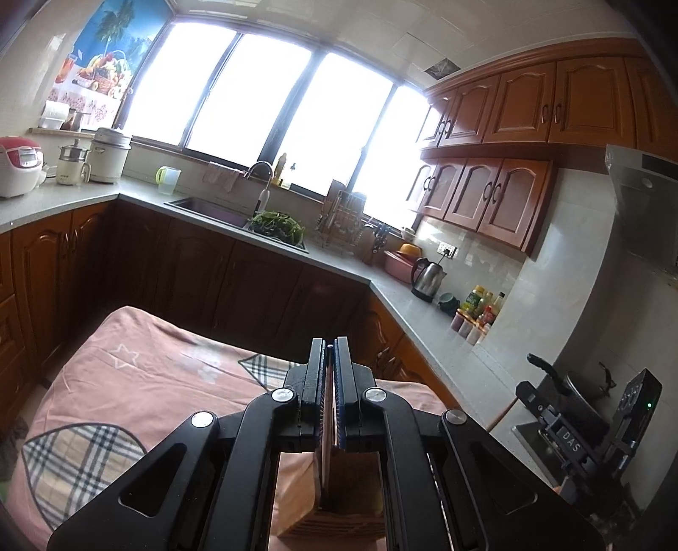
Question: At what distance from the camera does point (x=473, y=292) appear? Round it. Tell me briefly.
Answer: Close to 1.2 metres.

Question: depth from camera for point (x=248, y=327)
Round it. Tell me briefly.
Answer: Estimated at 1.3 metres.

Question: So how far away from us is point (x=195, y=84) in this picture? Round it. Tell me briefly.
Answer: Looks like 1.4 metres.

